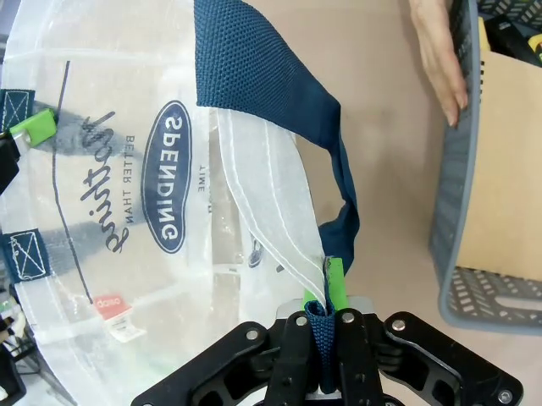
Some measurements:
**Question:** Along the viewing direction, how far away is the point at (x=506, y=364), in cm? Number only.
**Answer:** 26.0

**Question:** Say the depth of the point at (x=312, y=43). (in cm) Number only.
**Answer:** 31.6

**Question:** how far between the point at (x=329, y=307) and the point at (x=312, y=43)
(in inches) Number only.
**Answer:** 12.0

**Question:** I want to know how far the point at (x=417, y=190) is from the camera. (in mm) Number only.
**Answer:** 292

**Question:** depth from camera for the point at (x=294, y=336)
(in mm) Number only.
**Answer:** 97

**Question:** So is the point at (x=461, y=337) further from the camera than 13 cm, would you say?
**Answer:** Yes.

